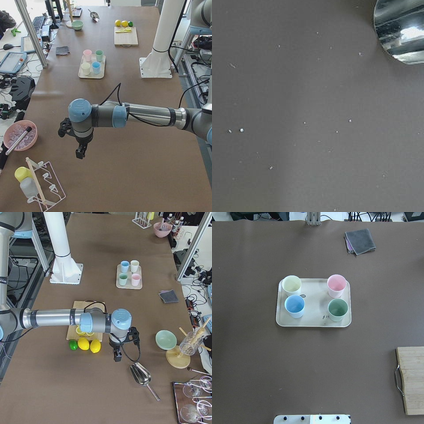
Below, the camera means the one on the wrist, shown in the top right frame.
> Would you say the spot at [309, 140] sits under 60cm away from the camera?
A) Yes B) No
A) Yes
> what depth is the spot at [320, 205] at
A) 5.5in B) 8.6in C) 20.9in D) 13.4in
D) 13.4in
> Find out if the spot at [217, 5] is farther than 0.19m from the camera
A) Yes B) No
A) Yes
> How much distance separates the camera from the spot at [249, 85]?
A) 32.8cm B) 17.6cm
A) 32.8cm
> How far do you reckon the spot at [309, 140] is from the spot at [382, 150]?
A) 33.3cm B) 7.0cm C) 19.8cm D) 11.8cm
B) 7.0cm
